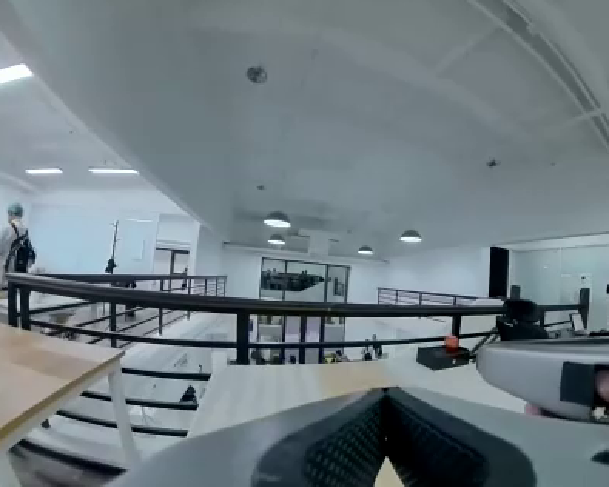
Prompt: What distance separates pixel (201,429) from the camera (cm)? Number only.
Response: 49.6

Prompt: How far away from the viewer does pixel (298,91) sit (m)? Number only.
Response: 3.068

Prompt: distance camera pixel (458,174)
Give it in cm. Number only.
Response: 407.7

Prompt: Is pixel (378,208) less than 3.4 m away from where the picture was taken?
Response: no

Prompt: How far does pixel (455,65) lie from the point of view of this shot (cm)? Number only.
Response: 204.9

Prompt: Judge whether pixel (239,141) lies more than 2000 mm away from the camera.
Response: yes

